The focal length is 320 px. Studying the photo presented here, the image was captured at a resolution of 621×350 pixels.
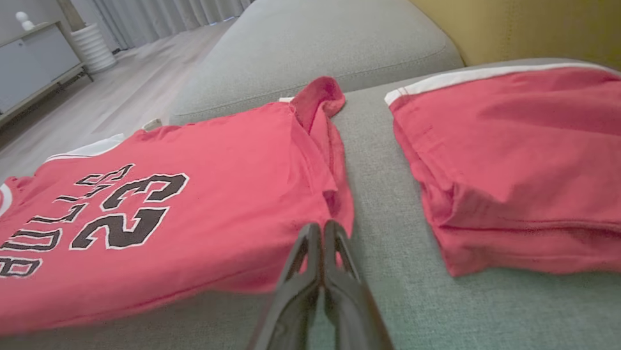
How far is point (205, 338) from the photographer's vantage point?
0.159 meters

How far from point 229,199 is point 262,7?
102.7cm

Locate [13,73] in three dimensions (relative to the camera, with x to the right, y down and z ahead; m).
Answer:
(-1.914, -0.657, 2.074)

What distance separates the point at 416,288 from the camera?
15.4 centimetres

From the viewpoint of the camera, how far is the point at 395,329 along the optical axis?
141 millimetres

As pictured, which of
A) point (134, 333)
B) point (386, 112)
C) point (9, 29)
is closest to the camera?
point (134, 333)

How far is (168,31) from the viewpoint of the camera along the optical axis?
3487 mm

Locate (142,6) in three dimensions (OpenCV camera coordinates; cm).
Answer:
(-169.7, -169.7, 336.6)

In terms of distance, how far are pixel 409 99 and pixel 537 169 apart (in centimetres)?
11.4

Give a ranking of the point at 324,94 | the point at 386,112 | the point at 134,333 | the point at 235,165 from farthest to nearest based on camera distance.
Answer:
the point at 324,94 → the point at 386,112 → the point at 235,165 → the point at 134,333

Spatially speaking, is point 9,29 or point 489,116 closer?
point 489,116

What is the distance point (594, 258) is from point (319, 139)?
18.0 cm

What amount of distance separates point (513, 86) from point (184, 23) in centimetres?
383.6

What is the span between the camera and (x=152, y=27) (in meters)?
3.474

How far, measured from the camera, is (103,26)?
3394 millimetres

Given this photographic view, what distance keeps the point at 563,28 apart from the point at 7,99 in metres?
2.751

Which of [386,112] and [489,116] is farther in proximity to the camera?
[386,112]

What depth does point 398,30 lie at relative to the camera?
23.34 inches

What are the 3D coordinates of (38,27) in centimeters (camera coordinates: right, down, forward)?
(-192.5, -104.3, 230.1)

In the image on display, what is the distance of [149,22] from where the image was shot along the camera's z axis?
3448mm

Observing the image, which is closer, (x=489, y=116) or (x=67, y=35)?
(x=489, y=116)

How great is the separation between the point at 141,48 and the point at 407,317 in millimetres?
3904

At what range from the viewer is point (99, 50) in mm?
2906
